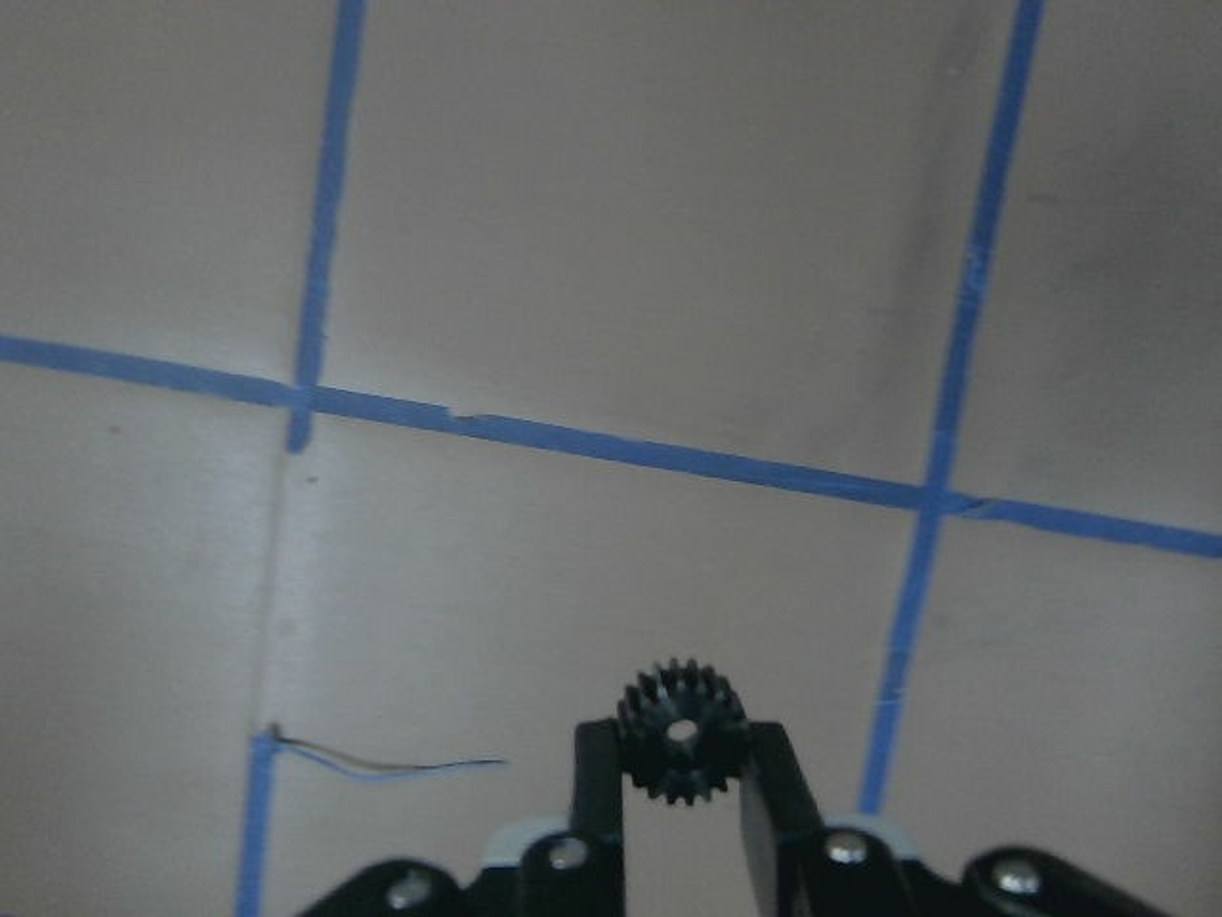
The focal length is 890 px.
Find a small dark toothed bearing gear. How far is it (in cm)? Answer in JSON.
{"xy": [663, 736], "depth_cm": 15.0}
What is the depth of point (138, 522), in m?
0.344
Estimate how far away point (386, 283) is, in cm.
33.2
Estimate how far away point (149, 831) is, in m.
0.363
